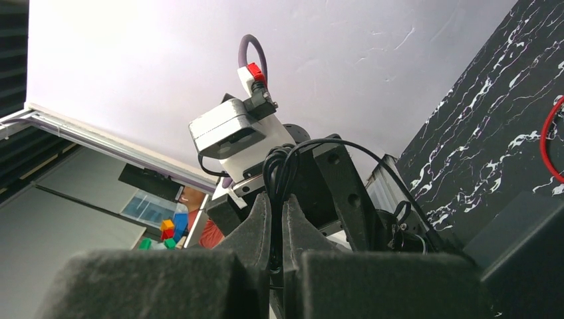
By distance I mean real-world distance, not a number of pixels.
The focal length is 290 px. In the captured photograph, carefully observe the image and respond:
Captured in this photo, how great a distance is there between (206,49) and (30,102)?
0.53 meters

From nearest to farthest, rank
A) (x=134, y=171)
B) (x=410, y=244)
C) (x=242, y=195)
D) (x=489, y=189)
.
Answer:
(x=242, y=195) → (x=489, y=189) → (x=410, y=244) → (x=134, y=171)

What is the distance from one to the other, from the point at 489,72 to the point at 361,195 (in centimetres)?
53.3

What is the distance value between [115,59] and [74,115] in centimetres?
22.5

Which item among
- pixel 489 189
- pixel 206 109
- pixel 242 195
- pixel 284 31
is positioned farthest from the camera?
pixel 206 109

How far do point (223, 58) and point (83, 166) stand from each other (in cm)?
351.2

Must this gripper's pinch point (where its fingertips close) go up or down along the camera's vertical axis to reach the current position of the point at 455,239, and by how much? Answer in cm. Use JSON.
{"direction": "down", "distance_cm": 11.2}

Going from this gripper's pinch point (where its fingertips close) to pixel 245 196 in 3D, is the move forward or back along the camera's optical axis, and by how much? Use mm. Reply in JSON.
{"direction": "forward", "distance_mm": 91}

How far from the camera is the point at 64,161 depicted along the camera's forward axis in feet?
11.01

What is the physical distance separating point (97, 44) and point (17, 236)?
9.841 ft

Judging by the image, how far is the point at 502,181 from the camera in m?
0.44

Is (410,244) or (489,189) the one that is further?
(410,244)

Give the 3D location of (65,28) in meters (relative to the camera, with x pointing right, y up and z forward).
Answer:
(-0.516, 0.319, 0.678)

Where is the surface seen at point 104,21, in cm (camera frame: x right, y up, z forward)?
(-41.5, 32.9, 66.6)

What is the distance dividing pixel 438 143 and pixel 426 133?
6.1cm

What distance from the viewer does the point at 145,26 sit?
0.67 metres

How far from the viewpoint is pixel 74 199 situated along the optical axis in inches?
121.46

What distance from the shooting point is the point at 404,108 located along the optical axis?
0.73m

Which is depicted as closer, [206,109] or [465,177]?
[465,177]

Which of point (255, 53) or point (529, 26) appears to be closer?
point (529, 26)

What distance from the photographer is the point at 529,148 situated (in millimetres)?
424

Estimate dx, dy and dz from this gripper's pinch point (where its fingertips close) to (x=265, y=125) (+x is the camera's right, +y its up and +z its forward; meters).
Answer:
(-0.005, 0.046, 0.072)

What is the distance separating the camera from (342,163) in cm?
20.3

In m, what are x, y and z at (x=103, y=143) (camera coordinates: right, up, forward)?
(-0.494, 0.051, 0.789)

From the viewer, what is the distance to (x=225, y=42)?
0.67 meters

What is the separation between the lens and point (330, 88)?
0.71 m

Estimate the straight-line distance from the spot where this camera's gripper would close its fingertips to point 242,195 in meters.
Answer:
0.09
